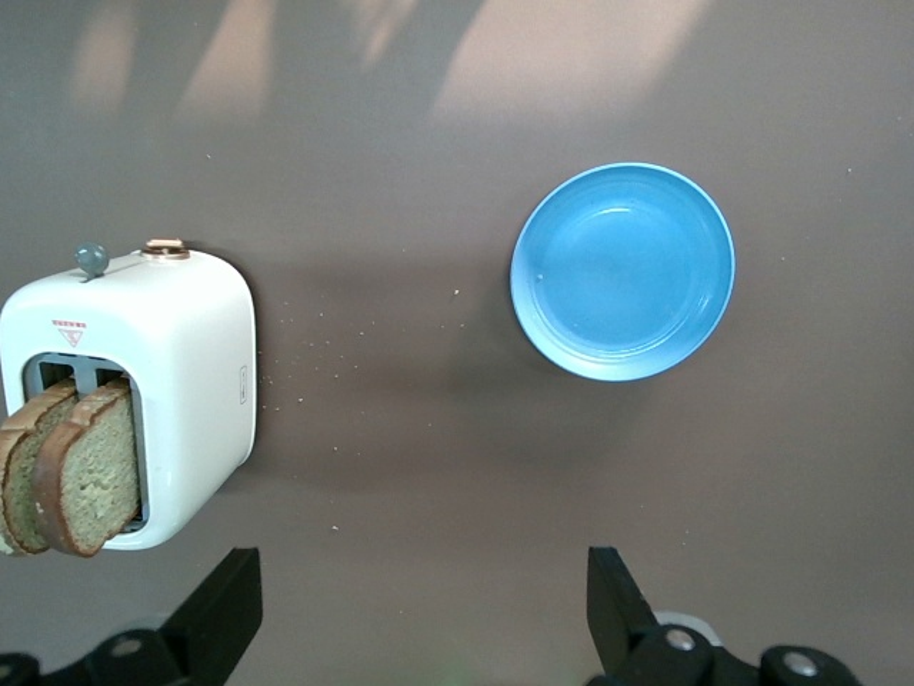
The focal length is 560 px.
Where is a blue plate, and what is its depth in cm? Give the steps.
Position in the image: (623, 265)
Endpoints: (516, 307), (730, 235)
Apparent span = √((730 − 516)² + (307 − 235)²) = 226 px
Physical span ≈ 19.8 cm
Depth = focal length × physical span / apparent span = 560 × 19.8 / 226 = 49.1 cm
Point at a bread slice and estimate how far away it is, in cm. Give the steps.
Position in the image: (83, 478)
Endpoints: (77, 403), (92, 553)
Apparent span = √((92 − 77)² + (553 − 403)²) = 151 px
Physical span ≈ 10.8 cm
Depth = focal length × physical span / apparent span = 560 × 10.8 / 151 = 40.1 cm
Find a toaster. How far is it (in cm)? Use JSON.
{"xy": [163, 317], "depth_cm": 40.1}
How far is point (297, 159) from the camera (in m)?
0.503
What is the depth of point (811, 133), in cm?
47.7
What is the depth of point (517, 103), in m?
0.481
